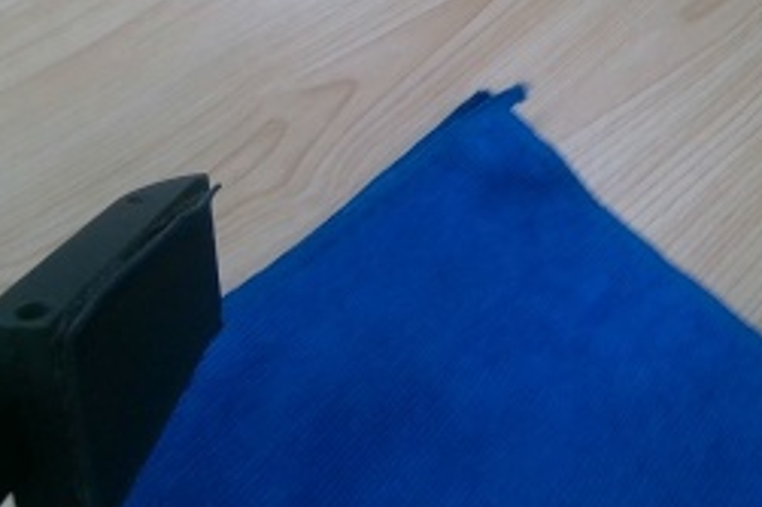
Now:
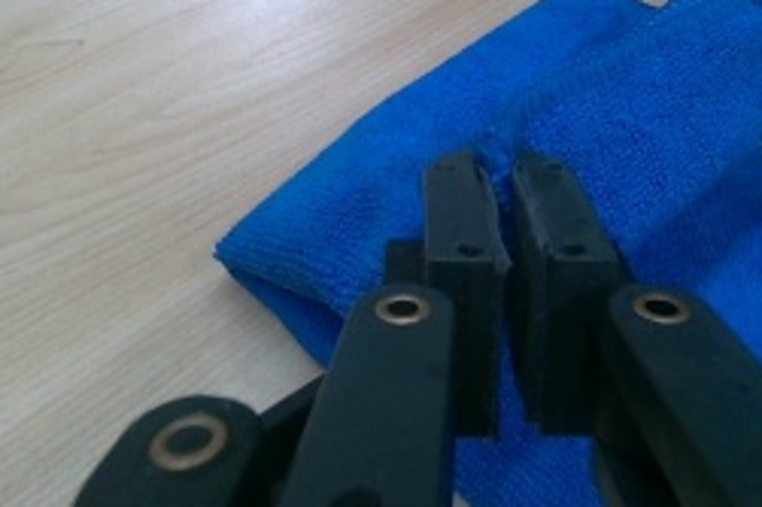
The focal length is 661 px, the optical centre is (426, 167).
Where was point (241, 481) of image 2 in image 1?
on the gripper
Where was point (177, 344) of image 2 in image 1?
out of view
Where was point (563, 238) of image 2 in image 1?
on the gripper
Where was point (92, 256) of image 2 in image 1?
out of view
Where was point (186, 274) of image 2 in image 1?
out of view
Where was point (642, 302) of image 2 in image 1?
on the gripper
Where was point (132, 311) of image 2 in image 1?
out of view
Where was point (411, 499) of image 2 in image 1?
on the gripper
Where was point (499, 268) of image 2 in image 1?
on the gripper
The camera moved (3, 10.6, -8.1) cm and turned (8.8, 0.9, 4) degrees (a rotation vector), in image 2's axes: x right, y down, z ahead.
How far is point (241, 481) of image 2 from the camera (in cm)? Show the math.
In image 1: it moves with the camera, so can't triangulate
Depth by eye ~ 5.4 cm
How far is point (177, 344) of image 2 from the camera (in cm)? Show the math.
In image 1: out of view, so can't triangulate
Depth by eye ~ 16.8 cm
